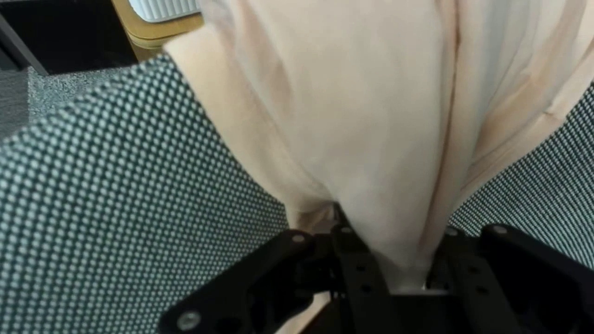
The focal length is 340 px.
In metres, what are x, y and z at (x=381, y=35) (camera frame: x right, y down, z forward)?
(0.025, -0.040, 0.101)

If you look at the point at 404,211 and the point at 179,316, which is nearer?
the point at 179,316

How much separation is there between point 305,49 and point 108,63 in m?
1.280

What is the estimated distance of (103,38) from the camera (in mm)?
1071

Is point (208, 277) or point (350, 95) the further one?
point (208, 277)

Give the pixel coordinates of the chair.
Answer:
(125,204)

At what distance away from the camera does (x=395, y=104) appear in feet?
0.345

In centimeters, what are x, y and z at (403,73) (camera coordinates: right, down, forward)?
(3.2, -2.9, 10.3)

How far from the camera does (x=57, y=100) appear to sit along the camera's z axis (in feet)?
3.617

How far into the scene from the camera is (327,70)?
10.5 centimetres

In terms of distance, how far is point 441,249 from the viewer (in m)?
0.113

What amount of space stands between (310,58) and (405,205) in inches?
2.29

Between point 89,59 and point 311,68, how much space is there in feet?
4.197

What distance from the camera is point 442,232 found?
12.6 cm

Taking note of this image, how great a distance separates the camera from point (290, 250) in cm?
11.4

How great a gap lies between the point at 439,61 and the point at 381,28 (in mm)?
20

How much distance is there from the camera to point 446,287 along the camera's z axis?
9.2 centimetres

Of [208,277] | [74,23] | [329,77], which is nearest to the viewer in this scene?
[329,77]
